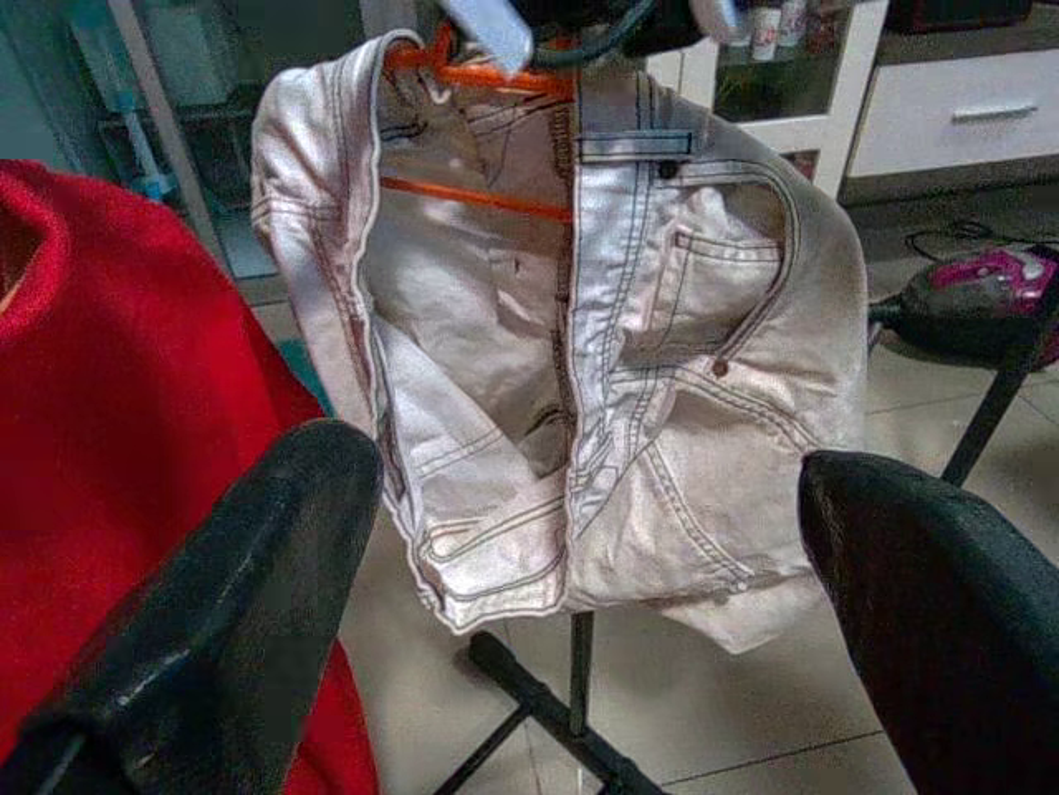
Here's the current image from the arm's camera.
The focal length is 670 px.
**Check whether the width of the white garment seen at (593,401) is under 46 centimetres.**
Yes.

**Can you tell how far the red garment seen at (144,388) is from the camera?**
Roughly 30.0 centimetres from the viewpoint.

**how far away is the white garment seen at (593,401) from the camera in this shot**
Looks like 34.7 centimetres.

